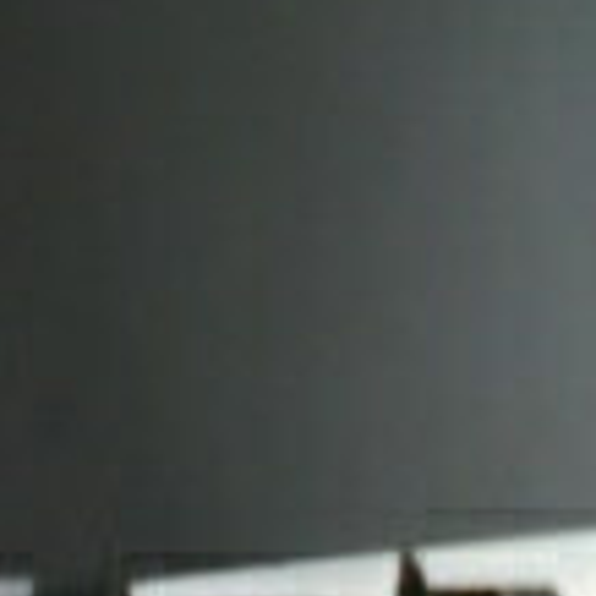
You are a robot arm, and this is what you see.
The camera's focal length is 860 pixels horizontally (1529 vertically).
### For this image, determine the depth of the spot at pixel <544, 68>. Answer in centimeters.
26.8

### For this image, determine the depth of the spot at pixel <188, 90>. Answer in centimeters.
24.9

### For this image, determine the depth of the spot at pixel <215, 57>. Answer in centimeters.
25.1

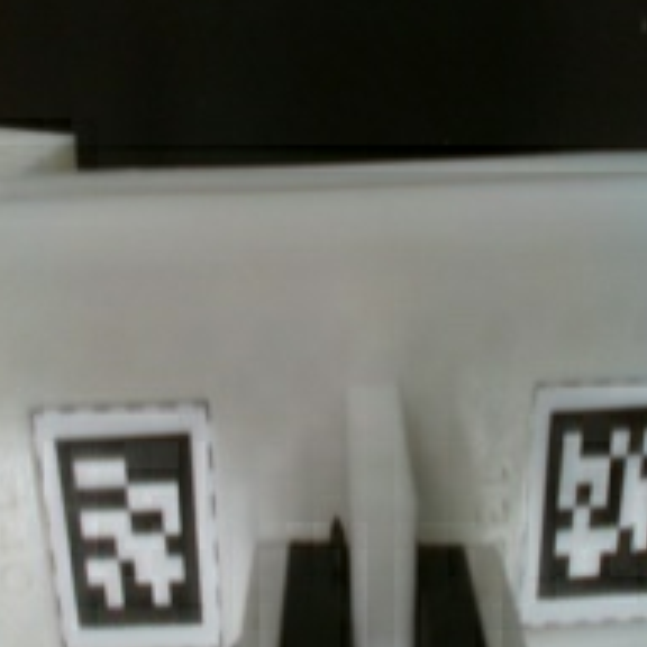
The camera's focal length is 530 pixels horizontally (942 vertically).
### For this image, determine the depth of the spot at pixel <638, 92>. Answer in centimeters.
13.8

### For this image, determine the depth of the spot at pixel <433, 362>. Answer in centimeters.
7.7

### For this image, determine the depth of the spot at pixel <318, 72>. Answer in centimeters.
13.7

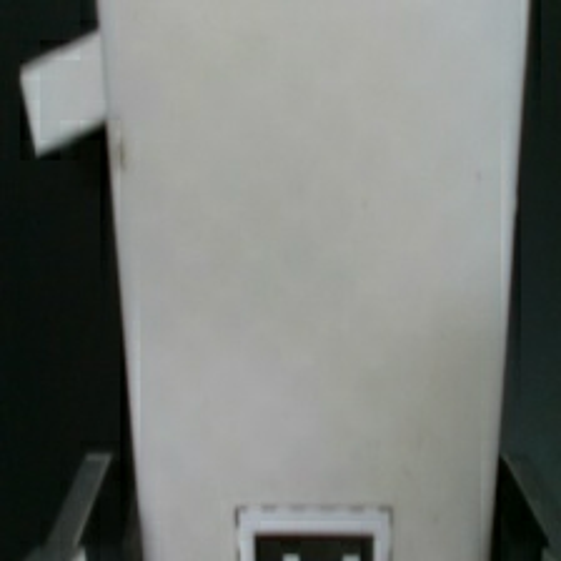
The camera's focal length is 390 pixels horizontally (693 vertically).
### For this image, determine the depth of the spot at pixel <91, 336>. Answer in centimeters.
24.0

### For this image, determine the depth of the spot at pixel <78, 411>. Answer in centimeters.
24.8

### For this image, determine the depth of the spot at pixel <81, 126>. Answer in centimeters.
19.4

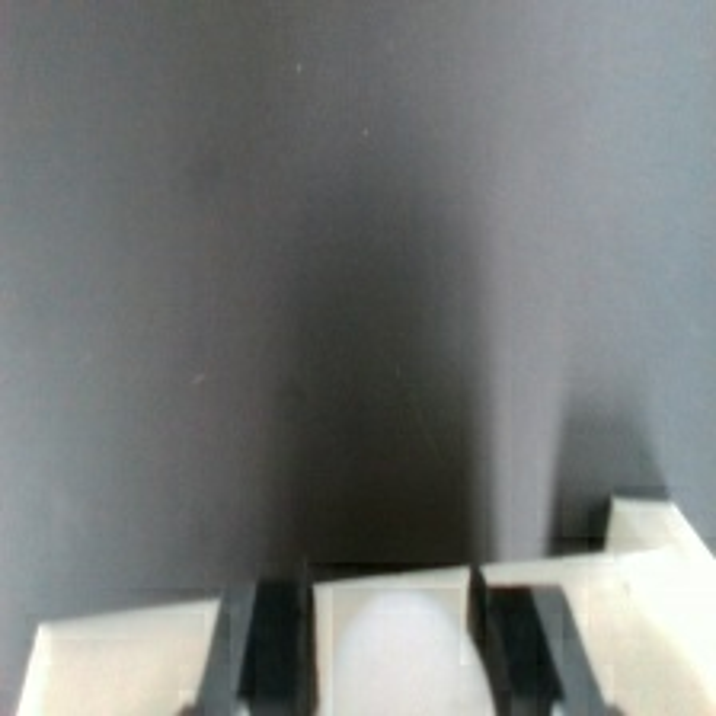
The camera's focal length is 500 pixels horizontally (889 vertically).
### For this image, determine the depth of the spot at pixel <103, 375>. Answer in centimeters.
13.9

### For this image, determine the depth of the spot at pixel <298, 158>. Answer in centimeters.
13.0

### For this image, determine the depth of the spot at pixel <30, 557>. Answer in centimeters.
14.8

